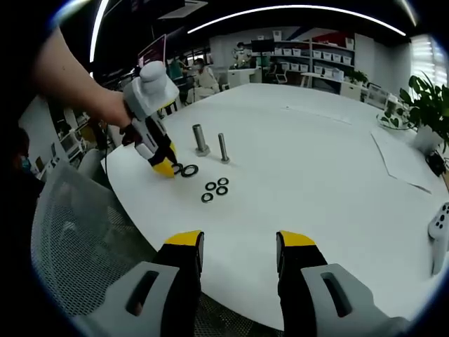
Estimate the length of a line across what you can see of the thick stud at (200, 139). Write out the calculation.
Real size ≈ 6.9 cm
Edge pixels: (198, 124), (204, 156)
Apparent size = sqrt((204 - 198)^2 + (156 - 124)^2) = 33 px
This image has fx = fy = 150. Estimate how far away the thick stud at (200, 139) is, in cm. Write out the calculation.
Depth = focal length * real size / apparent size = 150 * 6.9 / 33 = 31.4 cm
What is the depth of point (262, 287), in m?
0.120
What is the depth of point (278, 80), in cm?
353.7
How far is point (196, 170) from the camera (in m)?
0.285
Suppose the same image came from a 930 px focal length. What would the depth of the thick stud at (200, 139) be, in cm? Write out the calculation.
Depth = focal length * real size / apparent size = 930 * 6.9 / 33 = 194.5 cm
